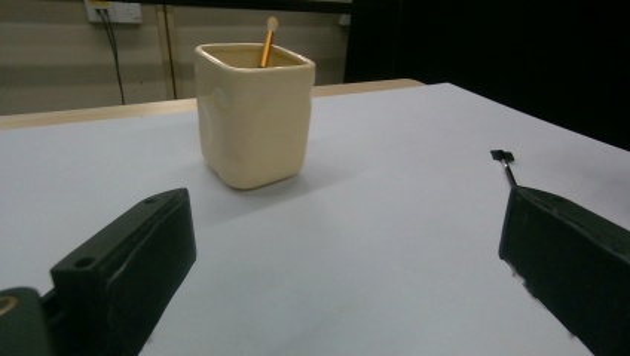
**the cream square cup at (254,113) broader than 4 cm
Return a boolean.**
true

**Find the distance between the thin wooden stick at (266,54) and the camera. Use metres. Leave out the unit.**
0.301

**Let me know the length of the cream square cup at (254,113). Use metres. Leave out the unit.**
0.136

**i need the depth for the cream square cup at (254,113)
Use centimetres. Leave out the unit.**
24.7

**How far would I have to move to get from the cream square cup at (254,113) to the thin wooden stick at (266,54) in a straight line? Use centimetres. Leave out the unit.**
8.5

